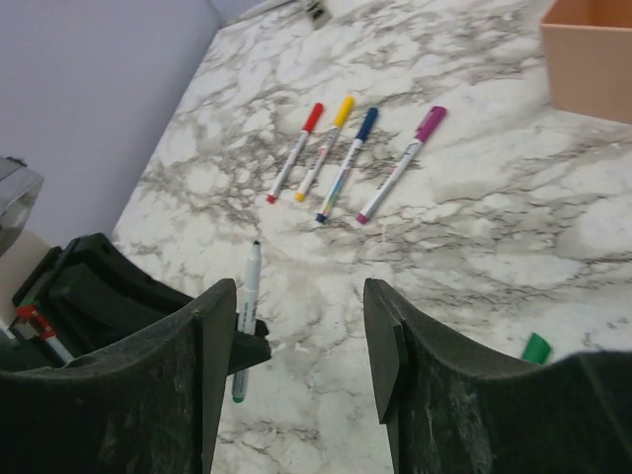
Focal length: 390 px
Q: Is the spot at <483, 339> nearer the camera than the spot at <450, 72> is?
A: Yes.
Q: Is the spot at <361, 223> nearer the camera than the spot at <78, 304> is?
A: No.
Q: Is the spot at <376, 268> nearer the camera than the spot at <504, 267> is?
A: No.
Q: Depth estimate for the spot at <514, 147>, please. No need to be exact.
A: 33 cm.
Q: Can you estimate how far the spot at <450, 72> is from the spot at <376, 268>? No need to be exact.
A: 22 cm.
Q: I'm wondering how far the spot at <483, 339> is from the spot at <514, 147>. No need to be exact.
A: 17 cm.
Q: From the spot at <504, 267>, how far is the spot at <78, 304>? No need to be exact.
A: 28 cm.
